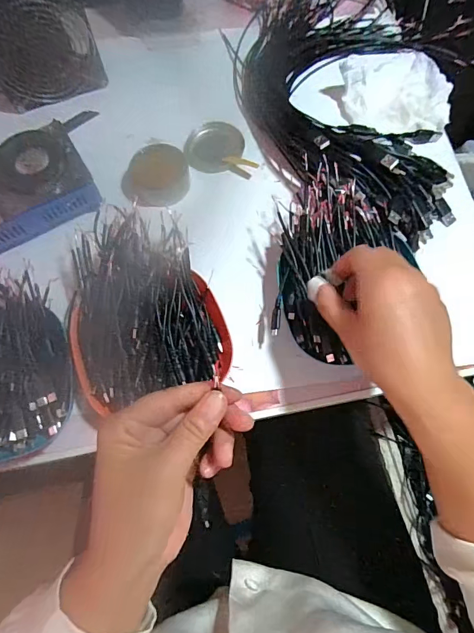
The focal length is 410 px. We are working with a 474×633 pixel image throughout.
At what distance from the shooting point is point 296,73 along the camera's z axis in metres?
0.51

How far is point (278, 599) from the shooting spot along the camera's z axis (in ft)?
0.98

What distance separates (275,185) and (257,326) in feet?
0.56

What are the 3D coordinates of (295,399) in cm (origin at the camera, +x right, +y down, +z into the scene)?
(5.5, 7.8, 38.2)

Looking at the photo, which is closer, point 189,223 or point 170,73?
point 189,223

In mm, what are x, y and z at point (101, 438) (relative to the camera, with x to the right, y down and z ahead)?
(-85, 77, 256)

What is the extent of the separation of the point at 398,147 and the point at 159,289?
32.4 cm

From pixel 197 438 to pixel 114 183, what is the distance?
0.34m

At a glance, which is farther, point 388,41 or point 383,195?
point 388,41

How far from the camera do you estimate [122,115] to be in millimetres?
509

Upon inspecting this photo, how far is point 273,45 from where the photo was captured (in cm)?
52.4

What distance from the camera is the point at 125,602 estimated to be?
236 millimetres

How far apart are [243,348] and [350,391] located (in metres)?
0.11

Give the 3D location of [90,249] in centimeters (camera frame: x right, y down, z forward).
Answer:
(-14.0, -6.3, 38.6)

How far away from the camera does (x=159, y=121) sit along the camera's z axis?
0.52m

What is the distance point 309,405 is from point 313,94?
385mm

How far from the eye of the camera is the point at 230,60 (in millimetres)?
531

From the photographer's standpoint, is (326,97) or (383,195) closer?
(383,195)

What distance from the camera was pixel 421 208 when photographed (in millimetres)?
416

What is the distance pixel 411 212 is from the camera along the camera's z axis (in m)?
0.41

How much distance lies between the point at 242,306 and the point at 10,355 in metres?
0.22

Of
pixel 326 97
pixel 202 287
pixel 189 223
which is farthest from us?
pixel 326 97

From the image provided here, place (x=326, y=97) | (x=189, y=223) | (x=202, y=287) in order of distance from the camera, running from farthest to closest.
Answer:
(x=326, y=97)
(x=189, y=223)
(x=202, y=287)
